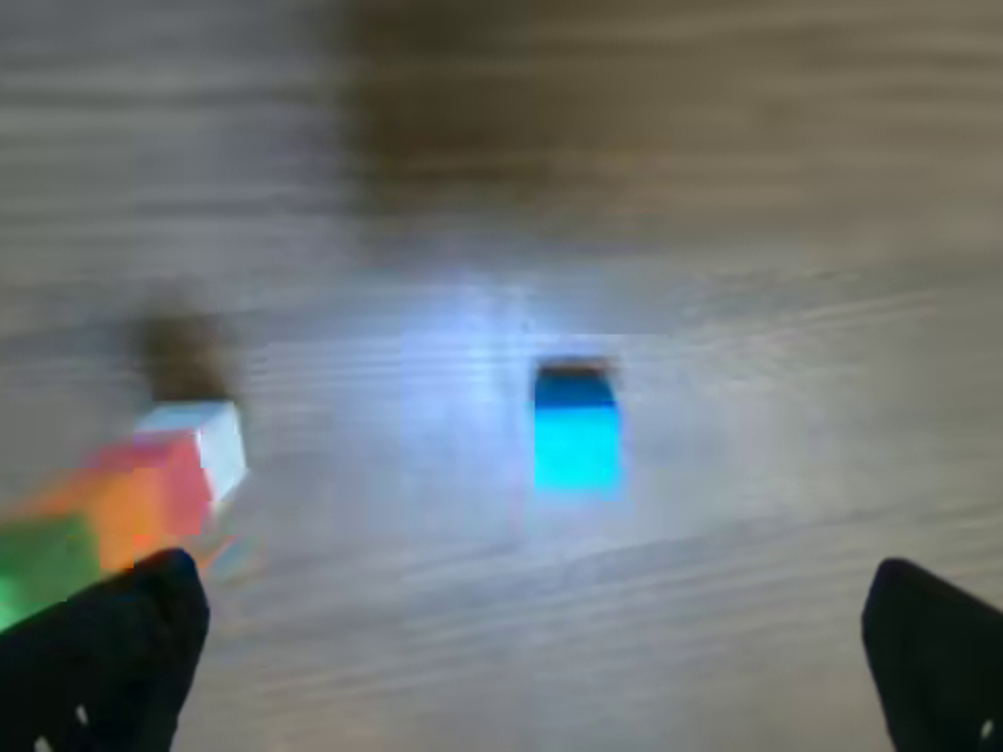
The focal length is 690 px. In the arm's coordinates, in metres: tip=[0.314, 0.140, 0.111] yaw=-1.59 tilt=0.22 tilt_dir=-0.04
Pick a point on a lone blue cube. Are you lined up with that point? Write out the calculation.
Lone blue cube: pixel (577, 431)
Where the gripper would land: (537, 365)
Error right in the image ≈ 0.012 m
Error up in the image ≈ -0.013 m
Image right, in the arm's axes = (cos(yaw), sin(yaw)) = (cos(-1.59), sin(-1.59)) = (-0.019, -1.000)
Image up, in the arm's axes = (-sin(yaw), cos(yaw)) = (1.000, -0.019)
Move = error right × image right + error up × image up = 0.012 × (-0.019, -1.000) + (-0.013) × (1.000, -0.019) = (-0.013, -0.012) m
New position = tip + move = (0.314, 0.140) + (-0.013, -0.012) = (0.301, 0.128) m
Distance to move = √((-0.013)² + (-0.012)²) = 0.018 m
Lined up (within 0.02 m)? 0.018 < 0.02, so yes
